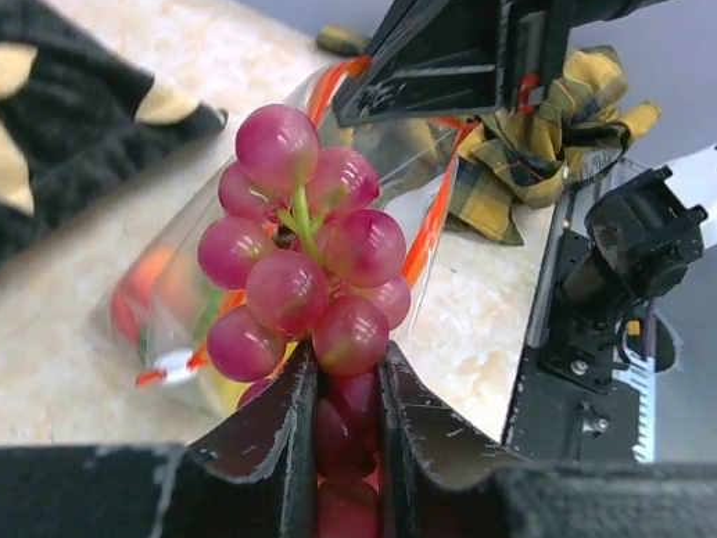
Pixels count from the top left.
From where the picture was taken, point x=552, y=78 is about 24.8 centimetres away.
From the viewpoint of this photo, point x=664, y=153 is 73.5 centimetres away.
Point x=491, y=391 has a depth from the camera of 46.4 centimetres.
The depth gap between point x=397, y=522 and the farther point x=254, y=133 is 3.4 centimetres.
